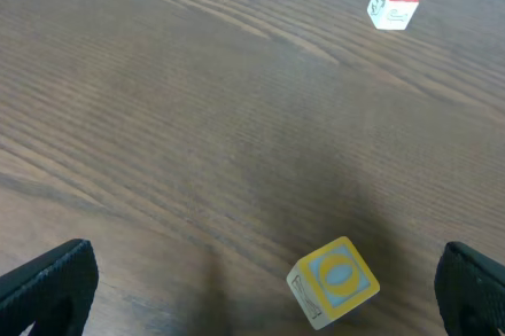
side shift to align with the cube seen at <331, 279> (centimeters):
3.2 to the right
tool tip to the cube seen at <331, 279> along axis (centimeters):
5.2
